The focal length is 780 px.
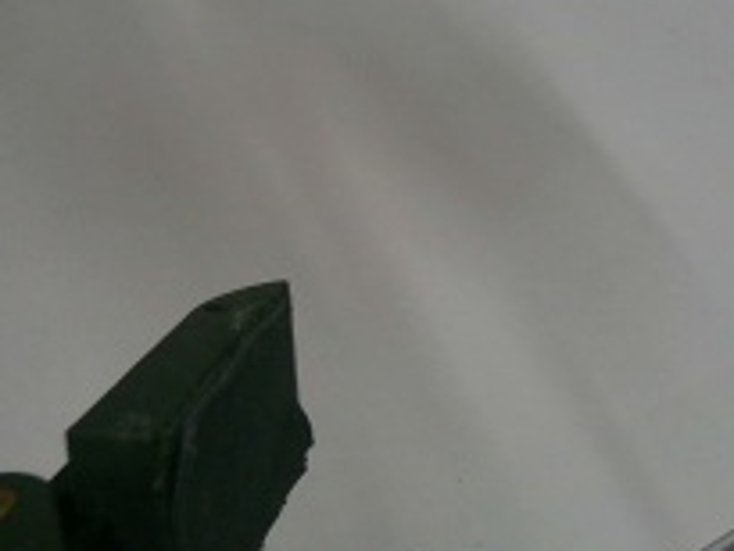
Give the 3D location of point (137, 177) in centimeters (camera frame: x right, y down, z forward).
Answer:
(-7.2, -3.2, 26.5)

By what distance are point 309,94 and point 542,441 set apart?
157 mm

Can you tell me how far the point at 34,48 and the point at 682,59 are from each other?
0.28 metres

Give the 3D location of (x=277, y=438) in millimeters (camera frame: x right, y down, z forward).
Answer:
(-10, 19, 92)

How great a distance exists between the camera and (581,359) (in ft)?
0.81

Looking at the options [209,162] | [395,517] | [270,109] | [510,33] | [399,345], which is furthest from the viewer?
[510,33]

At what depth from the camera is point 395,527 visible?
0.20m

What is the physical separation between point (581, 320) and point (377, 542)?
0.10m

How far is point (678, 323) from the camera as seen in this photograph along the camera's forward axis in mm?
260

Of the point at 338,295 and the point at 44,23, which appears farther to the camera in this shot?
the point at 44,23

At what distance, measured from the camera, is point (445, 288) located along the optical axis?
255 millimetres

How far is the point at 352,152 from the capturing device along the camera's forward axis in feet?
0.94

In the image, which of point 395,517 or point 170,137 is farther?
point 170,137

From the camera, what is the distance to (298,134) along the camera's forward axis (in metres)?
0.29

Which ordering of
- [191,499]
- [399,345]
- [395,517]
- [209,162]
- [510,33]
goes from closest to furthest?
[191,499], [395,517], [399,345], [209,162], [510,33]

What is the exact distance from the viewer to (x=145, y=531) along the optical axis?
0.07m

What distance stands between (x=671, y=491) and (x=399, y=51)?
0.20 metres

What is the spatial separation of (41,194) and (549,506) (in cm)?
17.8

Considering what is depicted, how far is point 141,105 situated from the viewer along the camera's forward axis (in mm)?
284

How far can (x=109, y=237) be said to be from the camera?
0.815ft

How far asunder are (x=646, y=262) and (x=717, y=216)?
4.8cm

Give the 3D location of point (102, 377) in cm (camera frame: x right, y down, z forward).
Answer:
(-6.9, 2.7, 22.1)

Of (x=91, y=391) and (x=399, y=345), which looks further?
(x=399, y=345)
